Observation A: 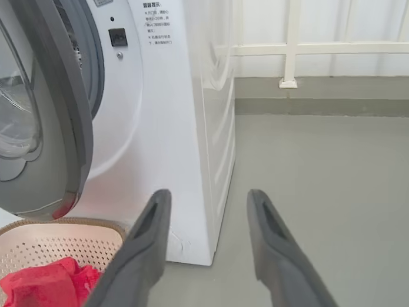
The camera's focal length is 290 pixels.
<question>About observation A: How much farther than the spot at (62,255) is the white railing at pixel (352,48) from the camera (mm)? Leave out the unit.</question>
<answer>444</answer>
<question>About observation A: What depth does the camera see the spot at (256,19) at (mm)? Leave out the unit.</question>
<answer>1012</answer>
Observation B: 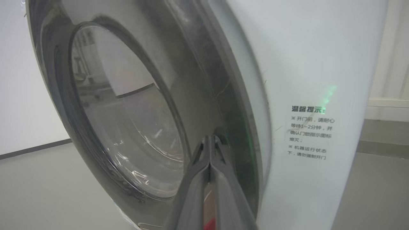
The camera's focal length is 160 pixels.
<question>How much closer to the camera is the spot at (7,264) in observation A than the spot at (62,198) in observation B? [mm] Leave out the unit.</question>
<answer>178</answer>
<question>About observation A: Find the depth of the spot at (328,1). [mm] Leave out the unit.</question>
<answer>963</answer>
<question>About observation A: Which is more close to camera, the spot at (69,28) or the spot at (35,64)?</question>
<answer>spot at (35,64)</answer>
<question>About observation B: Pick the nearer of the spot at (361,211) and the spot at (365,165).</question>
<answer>spot at (361,211)</answer>
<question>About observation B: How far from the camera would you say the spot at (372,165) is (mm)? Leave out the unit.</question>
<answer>598</answer>
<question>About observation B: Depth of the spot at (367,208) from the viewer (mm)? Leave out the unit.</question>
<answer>460</answer>
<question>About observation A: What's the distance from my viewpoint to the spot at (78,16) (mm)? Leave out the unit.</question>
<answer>334</answer>
